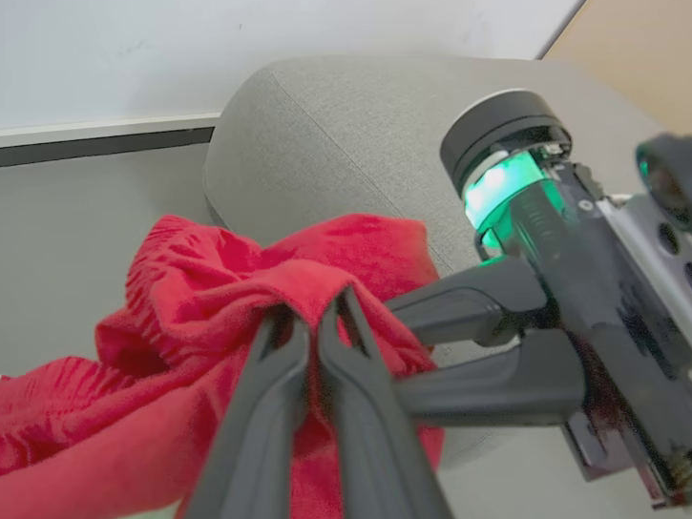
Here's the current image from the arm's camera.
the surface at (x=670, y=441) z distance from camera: 11.1 centimeters.
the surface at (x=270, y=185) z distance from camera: 59.9 centimeters.
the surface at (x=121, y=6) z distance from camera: 64.5 centimeters.
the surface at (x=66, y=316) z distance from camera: 60.5 centimeters.
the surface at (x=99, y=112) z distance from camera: 75.4 centimeters.
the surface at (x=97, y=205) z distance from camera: 74.8 centimeters.
